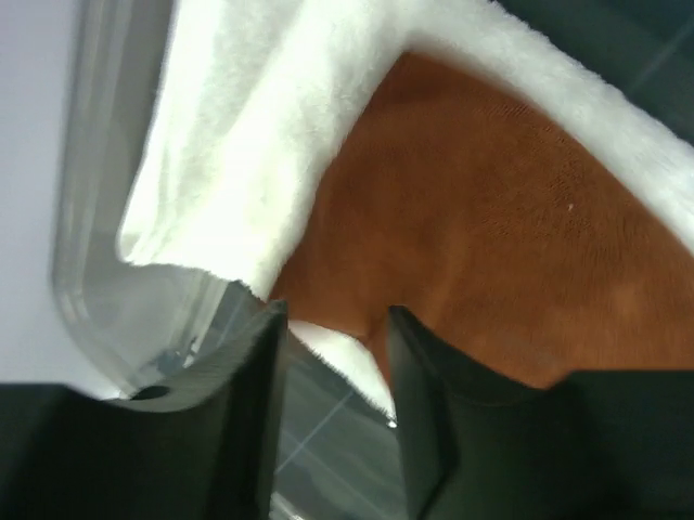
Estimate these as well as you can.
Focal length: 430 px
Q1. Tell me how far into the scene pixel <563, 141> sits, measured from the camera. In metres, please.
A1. 0.161m

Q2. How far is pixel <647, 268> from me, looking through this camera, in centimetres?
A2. 16.3cm

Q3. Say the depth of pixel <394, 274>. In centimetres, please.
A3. 20.6cm

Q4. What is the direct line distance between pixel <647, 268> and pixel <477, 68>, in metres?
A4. 0.102m

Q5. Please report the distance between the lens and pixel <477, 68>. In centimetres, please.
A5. 16.3cm

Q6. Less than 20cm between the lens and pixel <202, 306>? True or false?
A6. False

